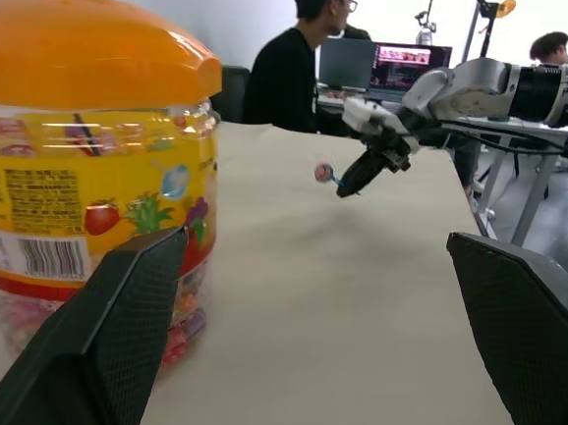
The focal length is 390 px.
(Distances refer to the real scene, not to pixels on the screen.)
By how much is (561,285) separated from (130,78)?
0.156m

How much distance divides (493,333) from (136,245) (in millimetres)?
75

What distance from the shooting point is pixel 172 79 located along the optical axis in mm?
170

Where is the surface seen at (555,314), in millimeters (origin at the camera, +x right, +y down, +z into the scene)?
(44, 17, 61)

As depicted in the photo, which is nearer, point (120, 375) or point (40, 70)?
point (120, 375)

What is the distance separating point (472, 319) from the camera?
0.089 meters

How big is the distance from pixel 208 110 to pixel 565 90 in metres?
0.369

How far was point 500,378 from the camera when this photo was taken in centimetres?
7.5

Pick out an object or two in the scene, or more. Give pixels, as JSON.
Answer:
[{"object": "person", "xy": [297, 67]}, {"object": "laptop", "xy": [410, 69]}]

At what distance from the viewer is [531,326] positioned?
2.61 inches

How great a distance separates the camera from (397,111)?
454 mm

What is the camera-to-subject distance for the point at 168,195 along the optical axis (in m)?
0.182

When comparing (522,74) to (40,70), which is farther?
(522,74)

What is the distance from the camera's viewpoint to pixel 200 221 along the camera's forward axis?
211 millimetres

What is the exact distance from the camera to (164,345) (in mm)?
84

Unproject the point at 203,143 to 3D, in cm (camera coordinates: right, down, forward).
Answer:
(-4.0, -3.4, 19.5)
